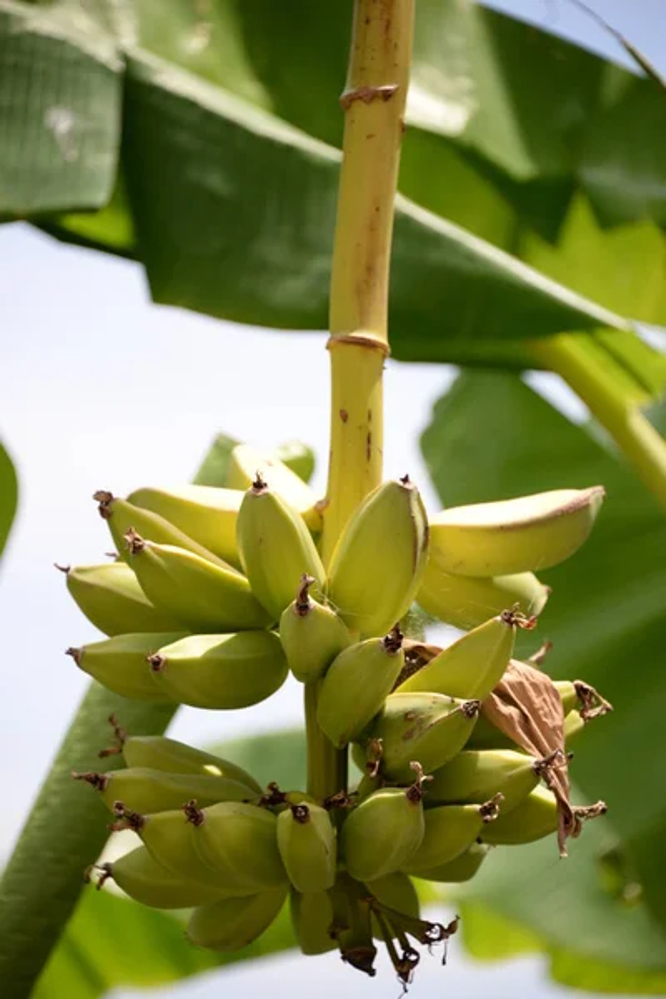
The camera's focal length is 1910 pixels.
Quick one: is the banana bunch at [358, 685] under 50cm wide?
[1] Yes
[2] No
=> [1] Yes
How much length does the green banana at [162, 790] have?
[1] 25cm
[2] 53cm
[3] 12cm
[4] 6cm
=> [3] 12cm
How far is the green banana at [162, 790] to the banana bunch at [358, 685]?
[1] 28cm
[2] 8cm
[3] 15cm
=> [3] 15cm
